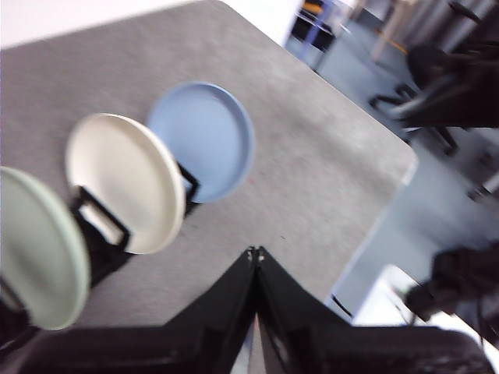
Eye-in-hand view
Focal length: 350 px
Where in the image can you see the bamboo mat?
I can't tell, because I don't see any bamboo mat.
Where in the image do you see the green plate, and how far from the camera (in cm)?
x=35, y=249, 40 cm
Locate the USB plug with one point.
I can't see the USB plug here.
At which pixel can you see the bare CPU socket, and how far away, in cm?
The camera can't see the bare CPU socket from here.
